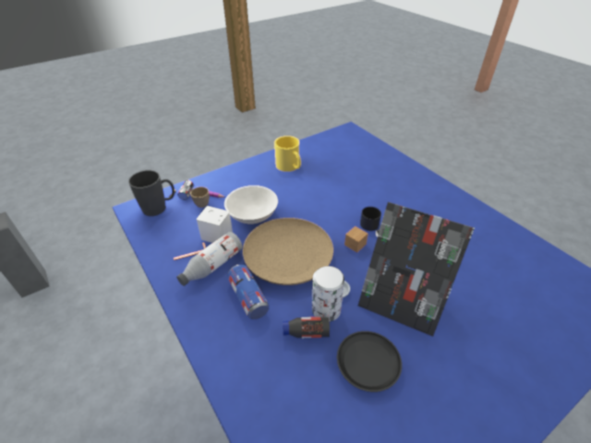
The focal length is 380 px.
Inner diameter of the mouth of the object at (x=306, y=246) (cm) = 23.0
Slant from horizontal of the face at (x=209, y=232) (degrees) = 90
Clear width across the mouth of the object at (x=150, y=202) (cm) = 8.2
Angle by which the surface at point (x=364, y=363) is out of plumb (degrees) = 90
